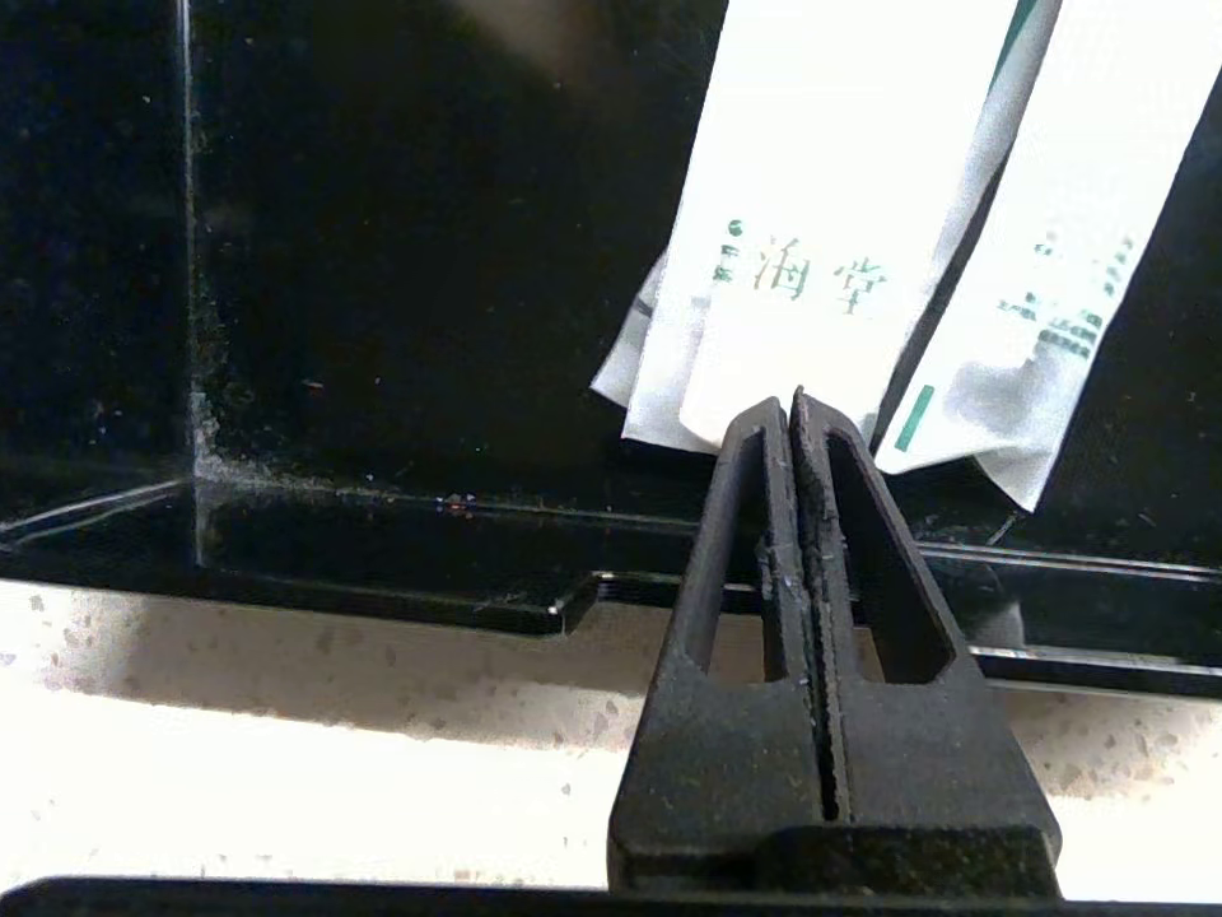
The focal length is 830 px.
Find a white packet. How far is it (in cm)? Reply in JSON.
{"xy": [1136, 49], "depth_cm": 13.6}
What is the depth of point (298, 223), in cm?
15.0
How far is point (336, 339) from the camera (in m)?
0.154
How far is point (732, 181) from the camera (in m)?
0.141
